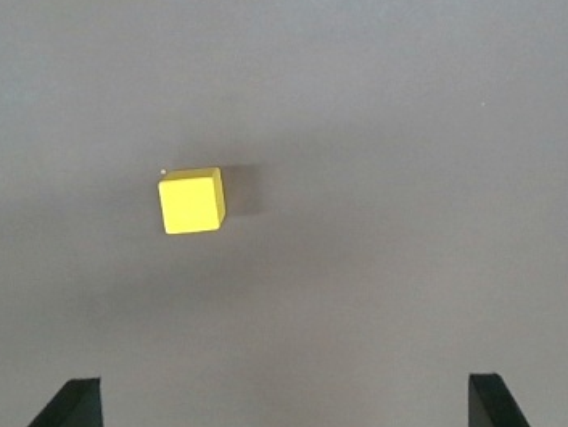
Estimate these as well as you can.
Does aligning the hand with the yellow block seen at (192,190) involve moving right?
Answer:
no
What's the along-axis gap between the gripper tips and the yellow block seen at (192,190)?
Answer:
390 millimetres
